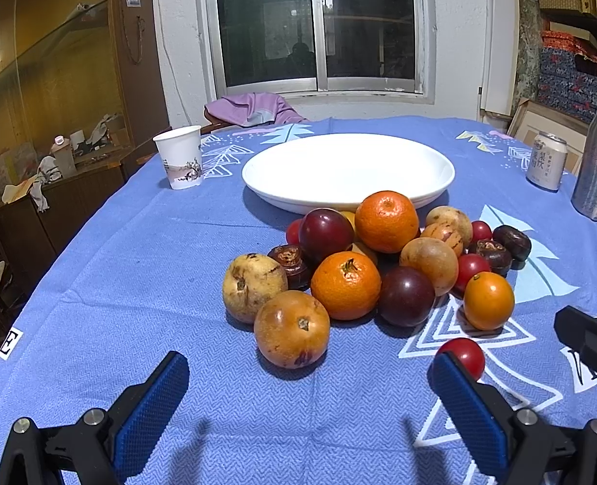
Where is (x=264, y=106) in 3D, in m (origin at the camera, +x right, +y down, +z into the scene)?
(-0.144, -0.563, 1.135)

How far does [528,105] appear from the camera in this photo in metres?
1.123

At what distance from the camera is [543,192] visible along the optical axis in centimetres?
35.5

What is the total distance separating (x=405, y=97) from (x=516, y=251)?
1.430 metres

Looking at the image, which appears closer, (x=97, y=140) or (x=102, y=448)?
(x=102, y=448)

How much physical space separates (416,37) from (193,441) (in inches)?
71.02

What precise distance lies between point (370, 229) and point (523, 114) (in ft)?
5.491

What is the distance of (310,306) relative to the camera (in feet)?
0.543

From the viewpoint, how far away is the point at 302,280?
0.719 feet

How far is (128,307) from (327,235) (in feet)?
0.566

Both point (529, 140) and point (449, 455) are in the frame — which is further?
point (529, 140)

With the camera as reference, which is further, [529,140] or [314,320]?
[529,140]

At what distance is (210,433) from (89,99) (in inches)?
57.46

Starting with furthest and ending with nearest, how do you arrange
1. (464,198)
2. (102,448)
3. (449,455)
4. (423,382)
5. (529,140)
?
(529,140), (464,198), (423,382), (449,455), (102,448)

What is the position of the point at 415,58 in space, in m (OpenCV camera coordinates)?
(0.623, -1.030, 1.323)

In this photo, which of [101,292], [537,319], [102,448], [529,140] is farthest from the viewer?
[529,140]

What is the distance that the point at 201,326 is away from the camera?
0.198 m

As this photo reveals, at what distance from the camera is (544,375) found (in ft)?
0.423

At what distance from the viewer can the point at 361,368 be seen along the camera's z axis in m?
0.163

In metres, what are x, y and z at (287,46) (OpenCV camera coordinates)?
(-0.069, -1.050, 1.340)

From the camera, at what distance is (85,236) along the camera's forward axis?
1.047 ft

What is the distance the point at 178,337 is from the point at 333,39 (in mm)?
1609

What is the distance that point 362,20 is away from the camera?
123.2cm
